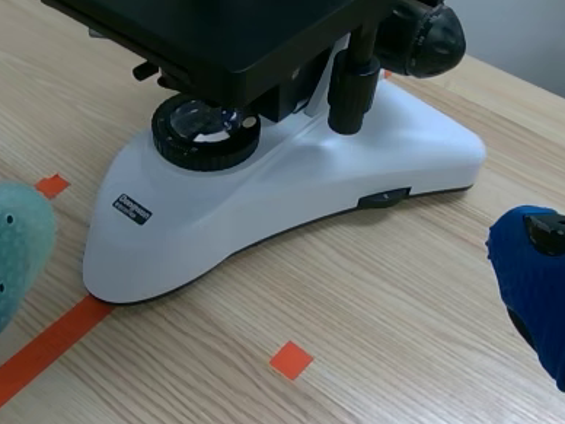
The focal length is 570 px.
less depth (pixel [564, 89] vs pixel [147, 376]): Pixel [147, 376].
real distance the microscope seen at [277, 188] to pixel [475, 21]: 120 centimeters.
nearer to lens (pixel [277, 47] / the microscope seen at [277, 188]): Pixel [277, 47].
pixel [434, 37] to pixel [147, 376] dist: 26 centimeters.
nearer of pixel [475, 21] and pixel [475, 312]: Pixel [475, 312].
